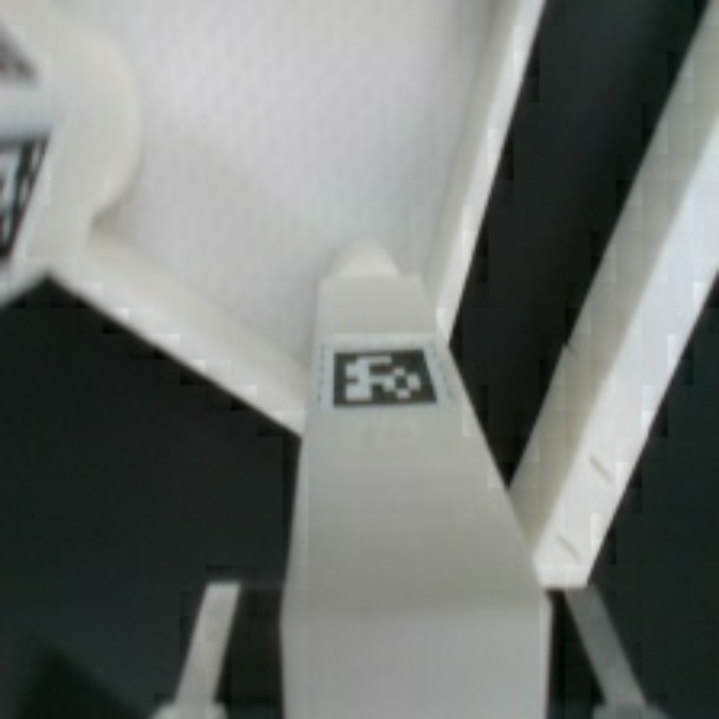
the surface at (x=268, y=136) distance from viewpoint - 7.2 inches
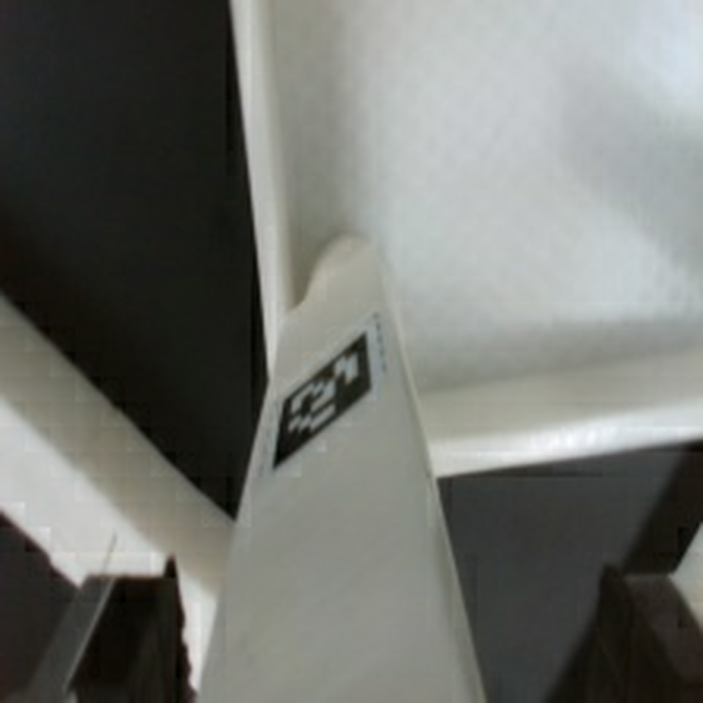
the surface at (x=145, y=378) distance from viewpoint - 7.2 inches
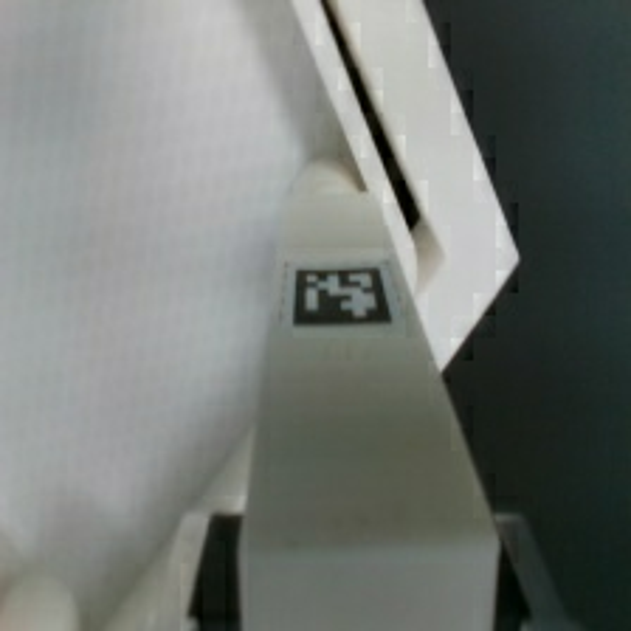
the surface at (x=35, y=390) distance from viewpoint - 7.0 inches
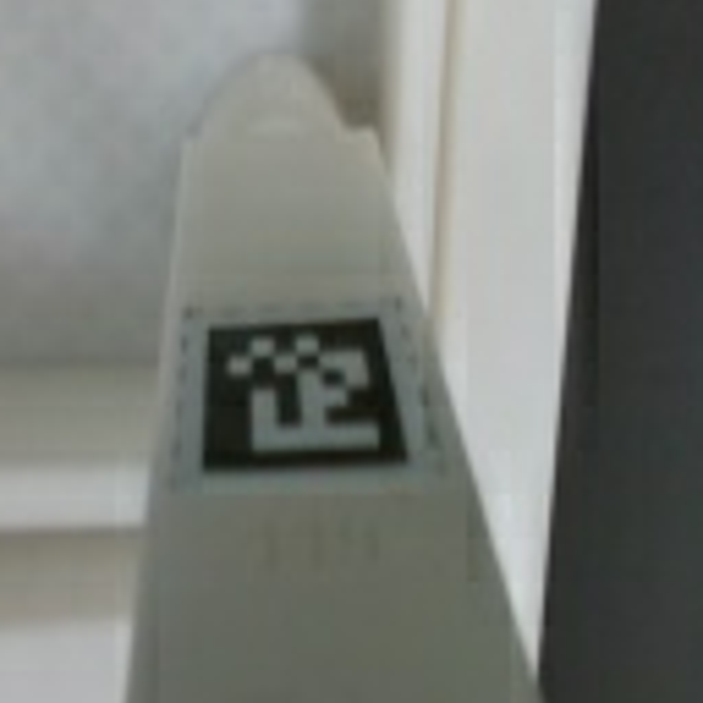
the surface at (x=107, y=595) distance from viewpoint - 6.3 inches
